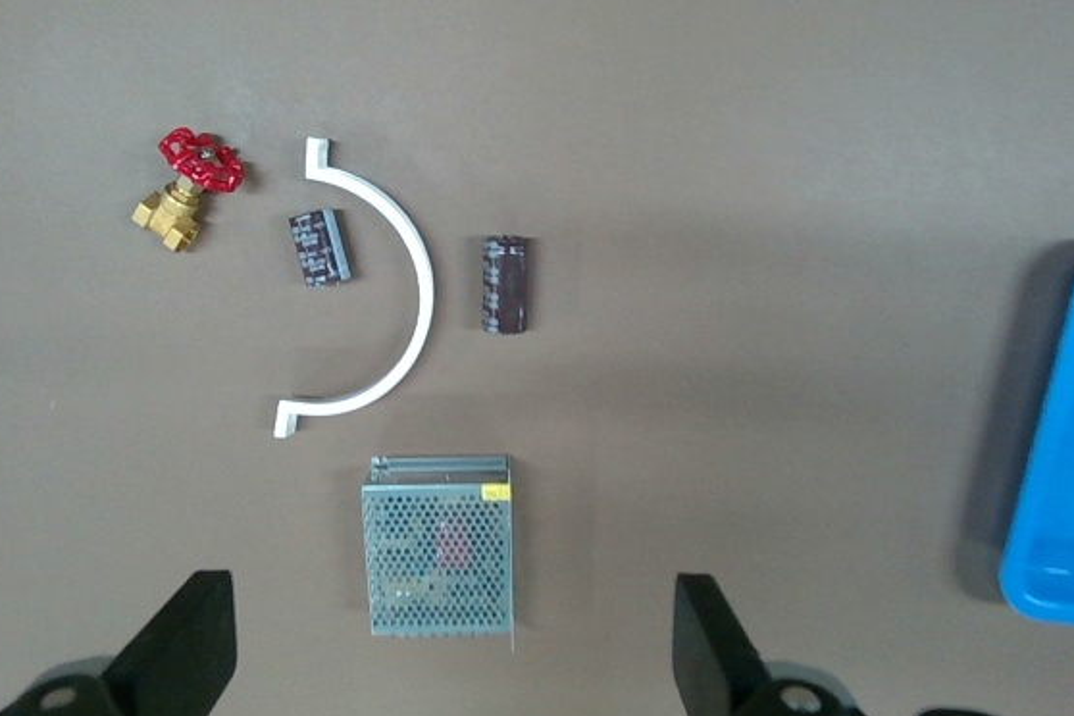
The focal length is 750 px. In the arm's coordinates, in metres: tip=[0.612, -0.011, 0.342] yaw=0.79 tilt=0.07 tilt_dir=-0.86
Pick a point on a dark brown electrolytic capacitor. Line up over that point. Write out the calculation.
Dark brown electrolytic capacitor: pixel (505, 255)
Going straight down, the gripper lands at: (488, 342)
Gap right in the picture ≈ 0.013 m
Gap up in the picture ≈ 0.061 m
Picture right, in the arm's axes = (cos(yaw), sin(yaw)) = (cos(0.79), sin(0.79)) = (0.704, 0.710)
Picture up, in the arm's axes = (-sin(yaw), cos(yaw)) = (-0.710, 0.704)
Move = gap right × picture right + gap up × picture up = 0.013 × (0.704, 0.710) + 0.061 × (-0.710, 0.704) = (-0.034, 0.052) m
Target = tip + move = (0.612, -0.011) + (-0.034, 0.052) = (0.578, 0.041) m
Length of the move = √((-0.034)² + 0.052²) = 0.062 m
Lined up already (within 0.02 m)? 0.062 ≥ 0.02, so no
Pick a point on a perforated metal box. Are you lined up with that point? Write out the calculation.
Perforated metal box: pixel (437, 514)
Going straight down, the gripper lands at: (488, 342)
Gap right in the picture ≈ -0.035 m
Gap up in the picture ≈ -0.109 m
Picture right, in the arm's axes = (cos(yaw), sin(yaw)) = (cos(0.79), sin(0.79)) = (0.704, 0.710)
Picture up, in the arm's axes = (-sin(yaw), cos(yaw)) = (-0.710, 0.704)
Move = gap right × picture right + gap up × picture up = -0.035 × (0.704, 0.710) + (-0.109) × (-0.710, 0.704) = (0.053, -0.102) m
Target = tip + move = (0.612, -0.011) + (0.053, -0.102) = (0.665, -0.113) m
Length of the move = √(0.053² + (-0.102)²) = 0.115 m
Lined up (within 0.02 m)? 0.115 ≥ 0.02, so no
